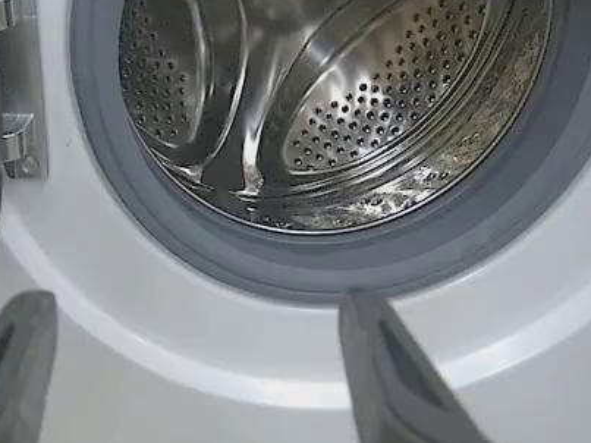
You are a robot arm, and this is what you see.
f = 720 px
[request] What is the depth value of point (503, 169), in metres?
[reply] 0.499 metres.
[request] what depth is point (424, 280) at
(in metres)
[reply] 0.507 metres.
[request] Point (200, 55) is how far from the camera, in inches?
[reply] 31.2 inches.
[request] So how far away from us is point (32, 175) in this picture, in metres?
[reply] 0.441 metres.
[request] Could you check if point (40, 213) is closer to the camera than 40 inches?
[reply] Yes.
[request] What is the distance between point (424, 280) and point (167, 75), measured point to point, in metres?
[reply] 0.420 metres.
